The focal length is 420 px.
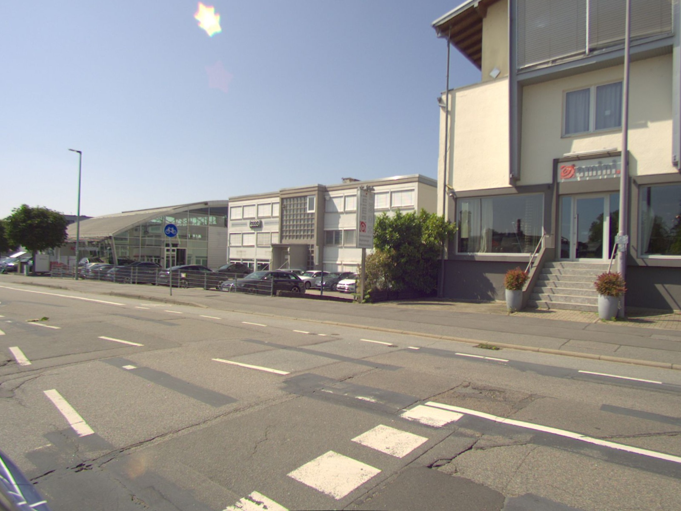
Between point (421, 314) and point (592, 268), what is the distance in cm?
570

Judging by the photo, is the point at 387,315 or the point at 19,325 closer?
the point at 19,325

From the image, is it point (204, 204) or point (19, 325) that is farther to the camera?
point (204, 204)

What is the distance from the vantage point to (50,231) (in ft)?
135

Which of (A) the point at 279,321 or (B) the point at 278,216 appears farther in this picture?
(B) the point at 278,216

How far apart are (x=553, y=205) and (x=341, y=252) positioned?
24877 mm

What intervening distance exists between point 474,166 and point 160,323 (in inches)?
505

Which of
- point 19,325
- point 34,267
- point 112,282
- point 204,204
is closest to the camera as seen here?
point 19,325

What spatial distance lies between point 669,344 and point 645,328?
1.71 m

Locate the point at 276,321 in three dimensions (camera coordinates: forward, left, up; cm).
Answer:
(1194, 178, -180)

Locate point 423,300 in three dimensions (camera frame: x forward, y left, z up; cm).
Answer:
(1743, -342, -180)

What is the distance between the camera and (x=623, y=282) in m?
10.3

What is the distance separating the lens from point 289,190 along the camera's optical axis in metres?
41.7

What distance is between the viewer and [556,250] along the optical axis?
14.9 m

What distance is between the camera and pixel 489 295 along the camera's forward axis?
16597 millimetres

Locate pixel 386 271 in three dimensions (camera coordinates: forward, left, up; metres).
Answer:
(15.99, -1.74, -0.58)

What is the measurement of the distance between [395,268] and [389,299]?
1.21 metres

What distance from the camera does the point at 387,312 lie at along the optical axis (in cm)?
1296

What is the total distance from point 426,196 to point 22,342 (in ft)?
101

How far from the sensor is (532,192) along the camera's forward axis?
1551 cm

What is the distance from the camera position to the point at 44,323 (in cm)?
990

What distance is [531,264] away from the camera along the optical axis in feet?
51.3

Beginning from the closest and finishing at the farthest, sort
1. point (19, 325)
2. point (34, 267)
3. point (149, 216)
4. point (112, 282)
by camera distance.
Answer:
point (19, 325) < point (112, 282) < point (34, 267) < point (149, 216)
